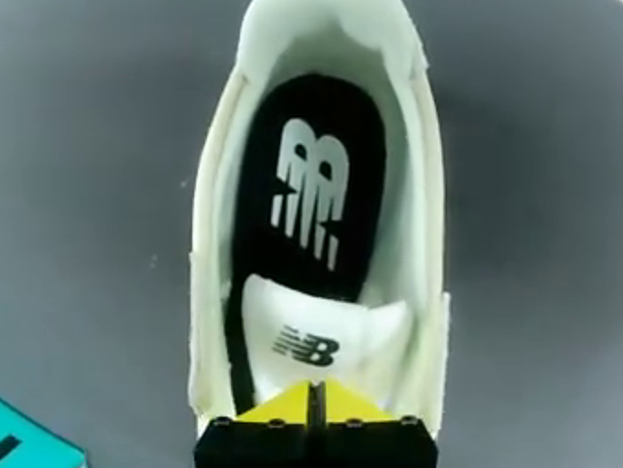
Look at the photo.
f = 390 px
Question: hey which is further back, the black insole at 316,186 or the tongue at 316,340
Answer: The black insole is more distant.

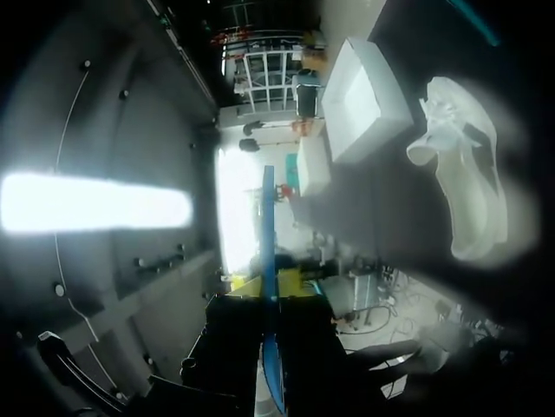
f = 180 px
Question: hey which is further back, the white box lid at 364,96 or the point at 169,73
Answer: The point at 169,73 is more distant.

